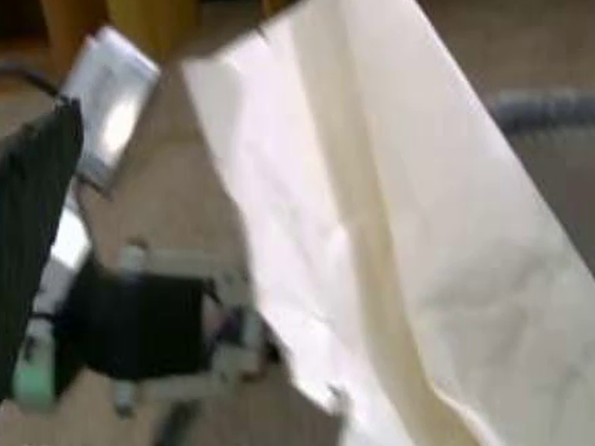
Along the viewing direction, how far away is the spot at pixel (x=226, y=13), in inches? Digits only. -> 72
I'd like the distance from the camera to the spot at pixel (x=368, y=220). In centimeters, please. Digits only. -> 22
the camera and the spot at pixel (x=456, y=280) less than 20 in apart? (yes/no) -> yes
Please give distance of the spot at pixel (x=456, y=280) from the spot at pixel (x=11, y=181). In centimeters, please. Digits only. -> 14
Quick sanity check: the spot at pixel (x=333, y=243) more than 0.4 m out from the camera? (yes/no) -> no
